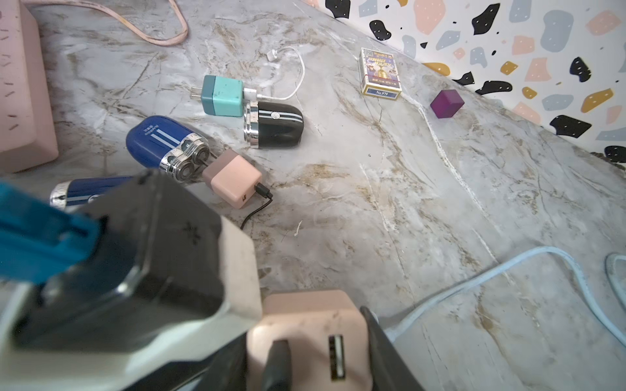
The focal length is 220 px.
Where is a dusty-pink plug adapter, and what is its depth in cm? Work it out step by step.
Pixel: (231, 177)
Opposite edges: (222, 198), (258, 170)
Apparent size = √((258 − 222)² + (198 − 170)²) = 46 px
Actual size ≈ 4.3 cm
Distance from the camera = focal length × actual size ÷ apparent size = 220 × 4.3 ÷ 46 = 20.6 cm
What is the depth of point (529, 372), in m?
0.212
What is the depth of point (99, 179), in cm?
19.1
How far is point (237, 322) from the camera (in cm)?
6.0
